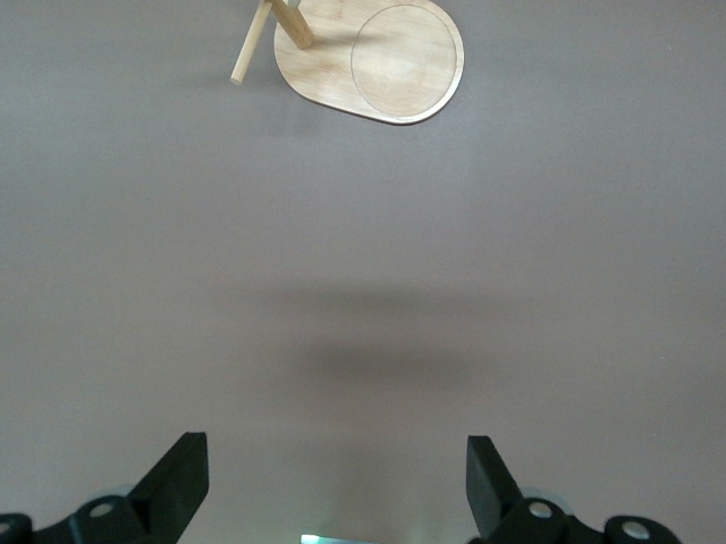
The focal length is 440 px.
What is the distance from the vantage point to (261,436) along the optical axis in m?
0.616

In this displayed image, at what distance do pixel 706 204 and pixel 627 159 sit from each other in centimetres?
10.6

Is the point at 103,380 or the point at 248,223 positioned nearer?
the point at 248,223

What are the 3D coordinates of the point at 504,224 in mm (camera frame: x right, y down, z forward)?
(165, -62, 526)

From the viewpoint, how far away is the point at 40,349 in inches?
24.25

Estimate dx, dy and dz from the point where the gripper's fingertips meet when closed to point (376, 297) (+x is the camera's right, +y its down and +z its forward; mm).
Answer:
(22, -36, 394)

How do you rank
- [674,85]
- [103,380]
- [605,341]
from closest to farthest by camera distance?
1. [674,85]
2. [605,341]
3. [103,380]

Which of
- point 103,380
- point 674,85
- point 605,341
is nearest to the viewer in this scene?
point 674,85

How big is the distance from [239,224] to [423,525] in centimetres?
49.1

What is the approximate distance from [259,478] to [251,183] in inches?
16.45

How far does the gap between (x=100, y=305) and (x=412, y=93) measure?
1.613 feet

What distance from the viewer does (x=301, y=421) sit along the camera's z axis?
0.605 m

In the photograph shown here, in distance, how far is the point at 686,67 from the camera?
474 mm

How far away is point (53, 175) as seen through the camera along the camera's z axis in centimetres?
56.0

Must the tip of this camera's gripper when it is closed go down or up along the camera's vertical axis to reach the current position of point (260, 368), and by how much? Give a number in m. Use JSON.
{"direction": "down", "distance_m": 0.062}

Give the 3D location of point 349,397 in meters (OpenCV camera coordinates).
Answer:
(-0.022, 0.162, 0.591)

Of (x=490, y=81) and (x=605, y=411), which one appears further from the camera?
(x=605, y=411)

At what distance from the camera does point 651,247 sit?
51.7 centimetres

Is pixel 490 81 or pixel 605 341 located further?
pixel 605 341

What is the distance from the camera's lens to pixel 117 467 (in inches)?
25.51

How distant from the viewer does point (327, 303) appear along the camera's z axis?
0.566 metres

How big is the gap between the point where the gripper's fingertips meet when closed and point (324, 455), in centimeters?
48.9

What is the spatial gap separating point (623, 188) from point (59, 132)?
0.690 m

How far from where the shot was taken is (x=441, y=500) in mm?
613

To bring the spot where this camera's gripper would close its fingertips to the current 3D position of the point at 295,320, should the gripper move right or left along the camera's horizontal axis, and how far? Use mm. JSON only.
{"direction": "left", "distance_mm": 82}

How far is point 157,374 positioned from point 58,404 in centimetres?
16.5

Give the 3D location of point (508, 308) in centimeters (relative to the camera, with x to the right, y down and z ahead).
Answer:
(17.7, 4.0, 54.8)
